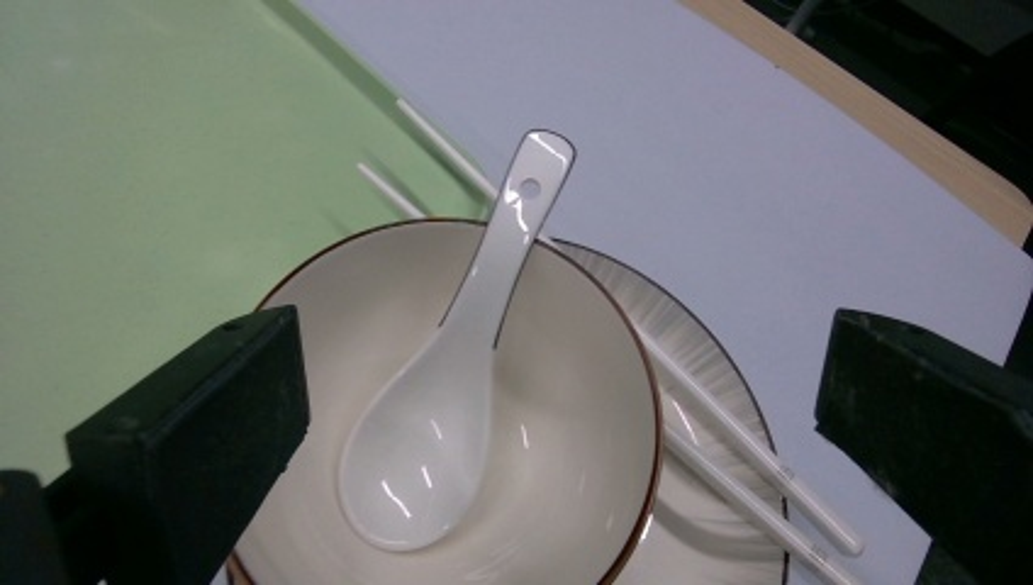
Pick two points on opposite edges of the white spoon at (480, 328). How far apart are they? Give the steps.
True size ≈ 13.5 cm
Edge pixels: (373, 543), (572, 146)
Size in pixels = √((572 - 373)² + (543 - 146)²) = 444 px
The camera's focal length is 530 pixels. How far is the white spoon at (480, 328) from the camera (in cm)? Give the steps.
Distance = focal length · true size / size in pixels = 530 · 13.5 / 444 = 16.1 cm
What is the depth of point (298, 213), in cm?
23.5
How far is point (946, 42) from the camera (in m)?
1.274
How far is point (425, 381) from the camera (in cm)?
16.8
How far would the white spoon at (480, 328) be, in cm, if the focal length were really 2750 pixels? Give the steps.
Distance = focal length · true size / size in pixels = 2750 · 13.5 / 444 = 83.6 cm
